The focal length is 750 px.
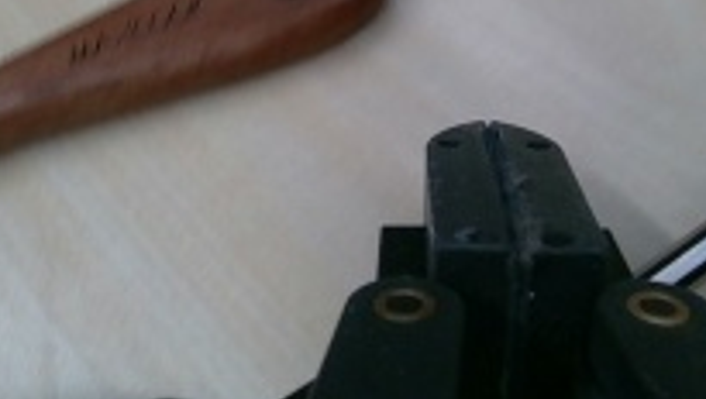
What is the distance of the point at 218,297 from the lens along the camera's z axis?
0.130 metres

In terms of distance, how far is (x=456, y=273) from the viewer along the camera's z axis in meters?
0.075

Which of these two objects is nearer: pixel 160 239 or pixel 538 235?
pixel 538 235

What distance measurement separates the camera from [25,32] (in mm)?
153

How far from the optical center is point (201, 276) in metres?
0.131

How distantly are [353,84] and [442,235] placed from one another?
67 mm

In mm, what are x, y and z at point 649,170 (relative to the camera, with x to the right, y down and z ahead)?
(50, -5, 124)

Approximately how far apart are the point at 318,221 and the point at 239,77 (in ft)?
0.108

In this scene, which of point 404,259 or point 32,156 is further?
point 32,156

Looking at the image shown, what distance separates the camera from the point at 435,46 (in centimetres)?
13.8

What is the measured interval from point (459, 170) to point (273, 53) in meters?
0.056

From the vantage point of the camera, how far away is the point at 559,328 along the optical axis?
0.245ft

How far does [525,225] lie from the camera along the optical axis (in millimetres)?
77

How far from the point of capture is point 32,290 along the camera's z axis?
135mm

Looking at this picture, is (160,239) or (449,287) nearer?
(449,287)

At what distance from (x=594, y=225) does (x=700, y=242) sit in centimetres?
5.2

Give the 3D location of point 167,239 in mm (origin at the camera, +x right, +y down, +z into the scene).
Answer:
(-32, 7, 135)

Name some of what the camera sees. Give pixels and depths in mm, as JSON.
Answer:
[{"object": "spoon", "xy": [32, 98], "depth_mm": 134}]
